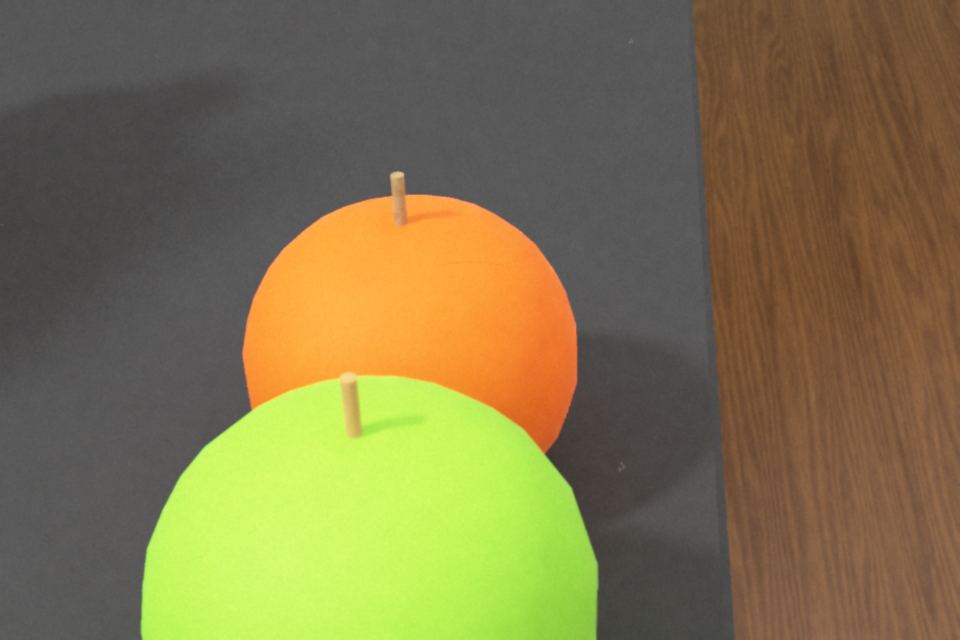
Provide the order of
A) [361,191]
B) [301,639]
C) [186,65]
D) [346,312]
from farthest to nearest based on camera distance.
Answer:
[186,65], [361,191], [346,312], [301,639]

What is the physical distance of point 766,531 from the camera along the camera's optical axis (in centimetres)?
141.4

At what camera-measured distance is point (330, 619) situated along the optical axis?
0.647ft

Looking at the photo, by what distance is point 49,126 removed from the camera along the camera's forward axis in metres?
0.454

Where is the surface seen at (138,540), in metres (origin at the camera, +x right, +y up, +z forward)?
(-0.069, -0.044, 0.294)

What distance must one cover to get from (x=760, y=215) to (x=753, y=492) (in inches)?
21.90

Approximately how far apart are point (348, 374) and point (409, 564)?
0.029 m

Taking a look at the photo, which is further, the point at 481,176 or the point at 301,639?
the point at 481,176

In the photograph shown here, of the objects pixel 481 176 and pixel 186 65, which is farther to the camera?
pixel 186 65

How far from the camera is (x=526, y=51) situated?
48.7cm

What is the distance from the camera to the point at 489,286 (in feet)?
0.872

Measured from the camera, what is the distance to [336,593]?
19.8cm

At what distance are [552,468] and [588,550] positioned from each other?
0.045ft

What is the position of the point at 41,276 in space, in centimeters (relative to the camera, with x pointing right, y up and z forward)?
(-11.4, 1.1, 38.0)

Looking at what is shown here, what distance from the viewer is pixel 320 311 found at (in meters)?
0.264

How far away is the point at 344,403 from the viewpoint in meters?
0.209

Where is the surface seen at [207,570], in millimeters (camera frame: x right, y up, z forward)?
(-38, -35, 205)

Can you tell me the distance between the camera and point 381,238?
27.0cm

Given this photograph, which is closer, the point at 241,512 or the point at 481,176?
the point at 241,512

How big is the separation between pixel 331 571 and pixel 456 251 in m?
0.085

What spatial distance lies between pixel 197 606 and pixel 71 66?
12.90 inches

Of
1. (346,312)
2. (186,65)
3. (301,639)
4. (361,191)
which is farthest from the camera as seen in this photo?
(186,65)

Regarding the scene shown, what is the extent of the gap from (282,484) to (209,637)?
0.076 ft
